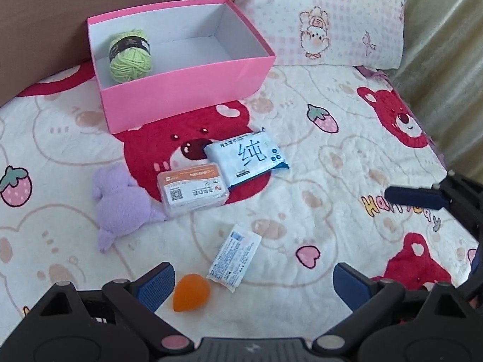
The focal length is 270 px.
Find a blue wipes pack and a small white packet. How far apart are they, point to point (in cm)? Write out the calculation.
Blue wipes pack: pixel (249, 157), depth ≈ 41.4 cm
Small white packet: pixel (235, 256), depth ≈ 33.7 cm
Offset in the image plane ≈ 14.3 cm
Depth offset = 41.4 - 33.7 = 7.7 cm
Straight-line distance = √(offset in the image plane² + depth offset²) = √(14.3² + 7.7²) = 16.2 cm
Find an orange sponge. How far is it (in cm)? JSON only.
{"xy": [191, 292], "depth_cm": 29.9}
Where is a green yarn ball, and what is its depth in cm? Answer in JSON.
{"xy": [131, 56], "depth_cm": 35.2}
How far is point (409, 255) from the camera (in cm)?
45.3
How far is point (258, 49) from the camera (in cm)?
42.4
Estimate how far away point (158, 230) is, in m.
0.34
